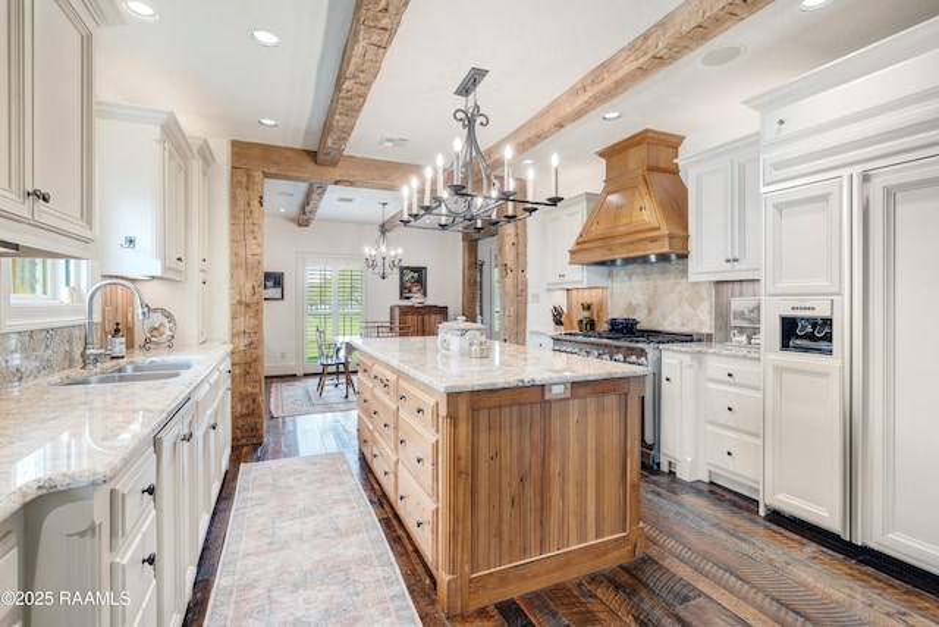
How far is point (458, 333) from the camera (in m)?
2.791
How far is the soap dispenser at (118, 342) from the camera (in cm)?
259.2
